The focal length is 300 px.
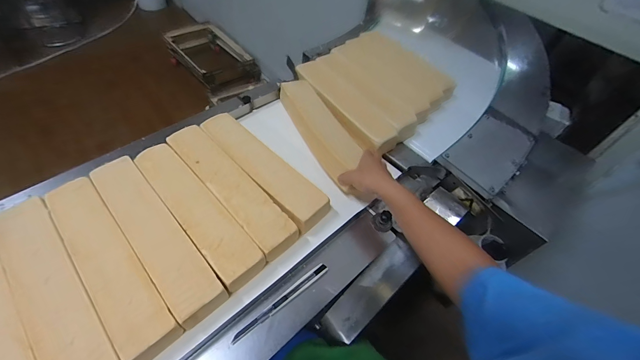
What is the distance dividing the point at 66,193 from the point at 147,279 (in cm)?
24.8

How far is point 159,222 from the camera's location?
0.52m

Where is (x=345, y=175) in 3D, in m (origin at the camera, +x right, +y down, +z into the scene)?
(0.051, -0.010, 0.590)

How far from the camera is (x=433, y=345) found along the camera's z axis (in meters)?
1.27

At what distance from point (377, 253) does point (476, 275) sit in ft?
0.78

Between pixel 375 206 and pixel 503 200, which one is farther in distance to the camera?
pixel 503 200

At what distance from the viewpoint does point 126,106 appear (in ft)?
6.67

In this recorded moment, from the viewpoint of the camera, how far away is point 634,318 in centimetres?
116.5

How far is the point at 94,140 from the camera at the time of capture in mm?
1838

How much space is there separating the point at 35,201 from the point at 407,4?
1.25 meters

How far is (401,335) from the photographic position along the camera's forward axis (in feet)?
4.14

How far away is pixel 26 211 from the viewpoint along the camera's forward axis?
50.8 cm

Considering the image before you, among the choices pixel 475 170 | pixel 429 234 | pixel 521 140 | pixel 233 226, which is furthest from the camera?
pixel 521 140

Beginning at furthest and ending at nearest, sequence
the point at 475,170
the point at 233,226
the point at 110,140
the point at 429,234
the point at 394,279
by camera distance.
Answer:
1. the point at 110,140
2. the point at 475,170
3. the point at 394,279
4. the point at 233,226
5. the point at 429,234

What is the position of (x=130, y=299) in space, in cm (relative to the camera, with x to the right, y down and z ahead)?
(-28.4, 18.0, 44.1)

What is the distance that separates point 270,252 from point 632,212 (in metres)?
1.16

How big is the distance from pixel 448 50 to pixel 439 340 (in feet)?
3.75

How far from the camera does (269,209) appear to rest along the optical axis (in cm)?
55.3

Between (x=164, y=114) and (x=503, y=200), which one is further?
(x=164, y=114)

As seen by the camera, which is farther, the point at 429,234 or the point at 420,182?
the point at 420,182

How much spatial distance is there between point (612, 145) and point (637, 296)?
25.62 inches

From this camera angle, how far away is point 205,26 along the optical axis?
237.1 cm

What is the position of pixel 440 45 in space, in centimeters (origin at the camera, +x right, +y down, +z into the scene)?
(44.0, -49.5, 108.4)
